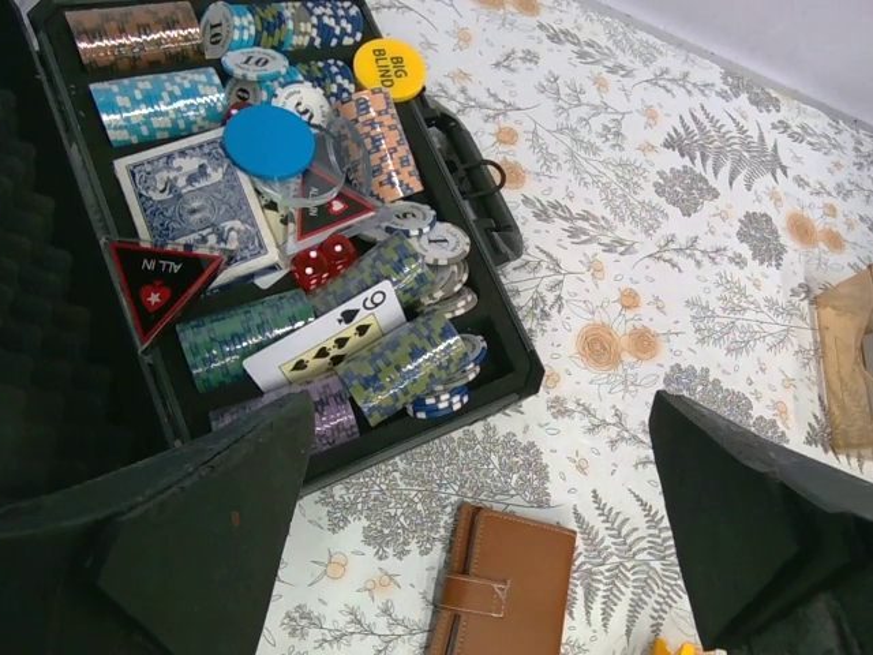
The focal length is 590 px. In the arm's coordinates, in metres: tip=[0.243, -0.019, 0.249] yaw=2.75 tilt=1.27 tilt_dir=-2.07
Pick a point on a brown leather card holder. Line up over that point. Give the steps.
Brown leather card holder: at (509, 572)
Going straight down, the gripper lands at: (358, 499)
Error right in the image ≈ 0.094 m
Error up in the image ≈ -0.041 m
Image right, in the arm's axes = (cos(yaw), sin(yaw)) = (cos(2.75), sin(2.75)) = (-0.924, 0.382)
Image up, in the arm's axes = (-sin(yaw), cos(yaw)) = (-0.382, -0.924)
Move = error right × image right + error up × image up = 0.094 × (-0.924, 0.382) + (-0.041) × (-0.382, -0.924) = (-0.071, 0.074) m
Target = tip + move = (0.243, -0.019) + (-0.071, 0.074) = (0.172, 0.055) m
Distance to move = √((-0.071)² + 0.074²) = 0.103 m
Already lined up (within 0.02 m)? 0.103 ≥ 0.02, so no
